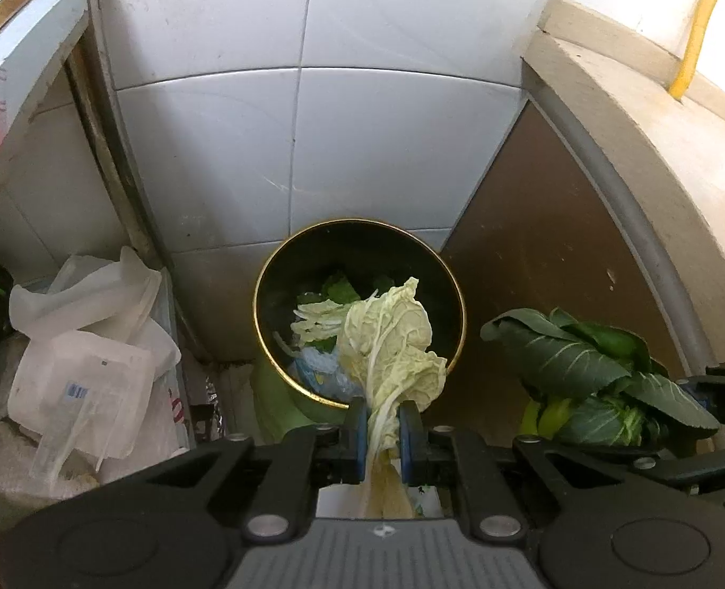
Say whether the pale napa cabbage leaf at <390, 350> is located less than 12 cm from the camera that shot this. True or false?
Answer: false
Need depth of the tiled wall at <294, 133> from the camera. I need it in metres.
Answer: 0.348 m, roughly.
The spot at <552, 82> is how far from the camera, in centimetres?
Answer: The camera is 27.5 cm from the spot at <552, 82>.
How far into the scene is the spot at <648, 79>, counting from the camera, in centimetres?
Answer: Close to 29.2 cm.
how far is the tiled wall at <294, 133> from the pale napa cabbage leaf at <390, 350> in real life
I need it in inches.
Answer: ~10.7 in
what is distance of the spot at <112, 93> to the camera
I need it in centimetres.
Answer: 23.5 cm.
